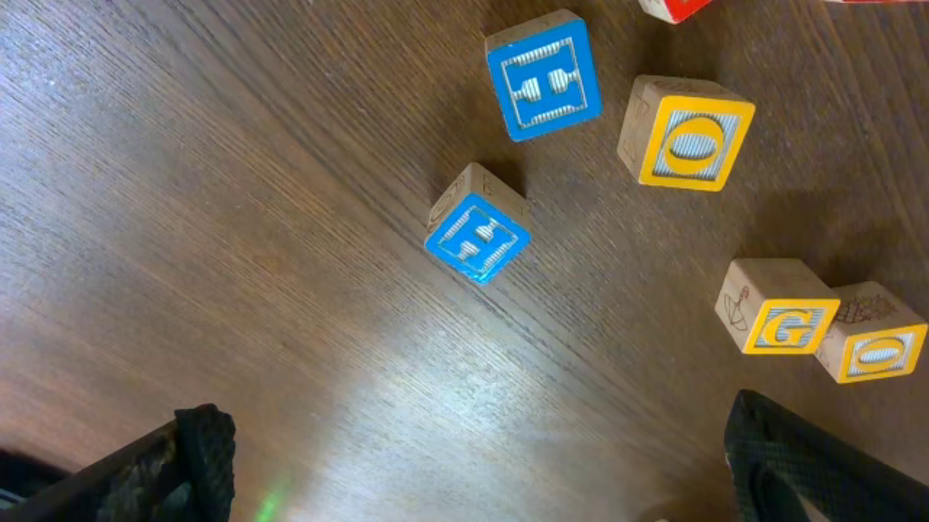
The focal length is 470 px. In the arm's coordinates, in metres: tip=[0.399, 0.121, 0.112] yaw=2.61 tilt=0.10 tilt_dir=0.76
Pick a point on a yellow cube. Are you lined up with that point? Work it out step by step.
Yellow cube: at (873, 342)
Spot straight below the gripper: (471, 223)
Gap right in the image ≈ 0.169 m
Gap up in the image ≈ -0.053 m
Image right, in the arm's axes = (cos(yaw), sin(yaw)) = (cos(2.61), sin(2.61)) = (-0.862, 0.507)
Image up, in the arm's axes = (-sin(yaw), cos(yaw)) = (-0.507, -0.862)
Move = gap right * image right + gap up * image up = 0.169 * (-0.862, 0.507) + (-0.053) * (-0.507, -0.862) = (-0.119, 0.131) m
Target = tip + move = (0.399, 0.121) + (-0.119, 0.131) = (0.280, 0.252) m
Distance to move = sqrt((-0.119)^2 + 0.131^2) = 0.177 m
Lined up (within 0.02 m)? 0.177 >= 0.02, so no
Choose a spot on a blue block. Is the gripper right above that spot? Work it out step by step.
Blue block: at (479, 238)
Spot straight below the gripper: (471, 223)
Gap right in the image ≈ 0.003 m
Gap up in the image ≈ -0.007 m
Image right, in the arm's axes = (cos(yaw), sin(yaw)) = (cos(2.61), sin(2.61)) = (-0.862, 0.507)
Image up, in the arm's axes = (-sin(yaw), cos(yaw)) = (-0.507, -0.862)
Move = gap right * image right + gap up * image up = 0.003 * (-0.862, 0.507) + (-0.007) * (-0.507, -0.862) = (0.001, 0.008) m
Target = tip + move = (0.399, 0.121) + (0.001, 0.008) = (0.400, 0.129) m
Distance to move = sqrt(0.001^2 + 0.008^2) = 0.008 m
Lined up (within 0.02 m)? 0.008 < 0.02, so yes
